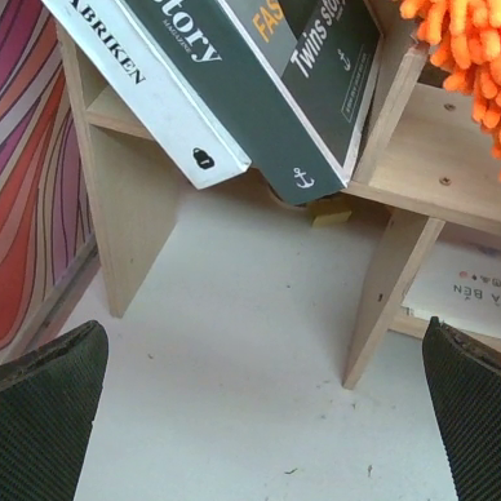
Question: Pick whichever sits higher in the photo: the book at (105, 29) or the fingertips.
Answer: The book at (105, 29) is higher in the photo.

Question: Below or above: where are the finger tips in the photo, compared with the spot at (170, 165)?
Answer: In the photo, the finger tips are below the spot at (170, 165).

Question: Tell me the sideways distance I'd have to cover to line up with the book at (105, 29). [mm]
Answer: About 75 mm left, I think.

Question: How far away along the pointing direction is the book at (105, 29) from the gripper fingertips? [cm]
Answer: About 15.6 cm, forward only.

